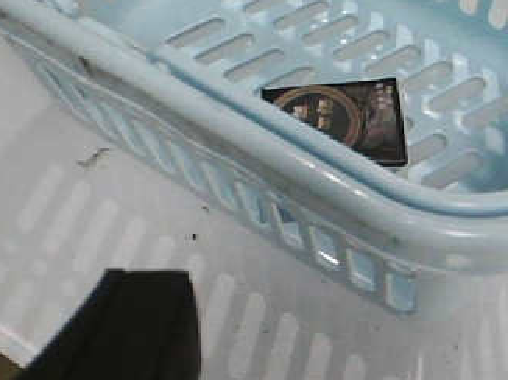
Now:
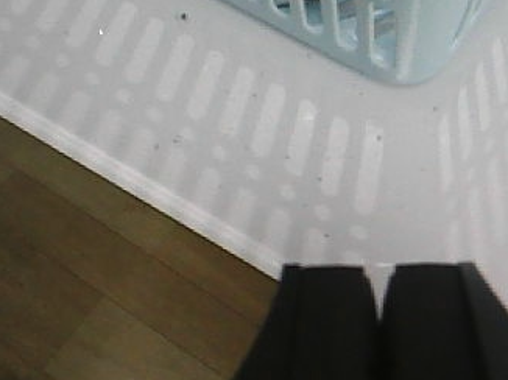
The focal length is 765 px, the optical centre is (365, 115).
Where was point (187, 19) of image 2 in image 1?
[198, 239]
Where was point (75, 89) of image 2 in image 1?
hidden
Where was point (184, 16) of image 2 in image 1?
[195, 236]
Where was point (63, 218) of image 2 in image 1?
hidden
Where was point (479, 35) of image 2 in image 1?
hidden
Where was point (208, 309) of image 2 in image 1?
out of view
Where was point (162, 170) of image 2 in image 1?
out of view
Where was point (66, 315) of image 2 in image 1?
out of view
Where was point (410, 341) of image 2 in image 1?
on the gripper
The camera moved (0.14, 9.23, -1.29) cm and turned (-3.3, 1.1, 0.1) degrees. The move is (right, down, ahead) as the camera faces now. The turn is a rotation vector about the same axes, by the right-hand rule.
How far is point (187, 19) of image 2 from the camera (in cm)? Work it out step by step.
Match in image 1: (198, 239)
Lens distortion: small
Without the rotation = (198, 239) rotated by (3.3, -1.1, -0.1) degrees = (184, 195)
Shift in y = 195 - 19 = 176 px
Pixels from centre = 195 - 115 = 80 px
Depth = (focal length × move down - pixels from centre × move ahead) / shift = (765 × 9.23 - 80 × (-1.29)) / 176 = (7060.95 - (-103.2)) / 176 = 7164.15 / 176 = 40.7 cm
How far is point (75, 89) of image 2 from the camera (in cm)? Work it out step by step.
Match in image 1: hidden, so can't triangulate
Depth by eye ≈ 39.1 cm
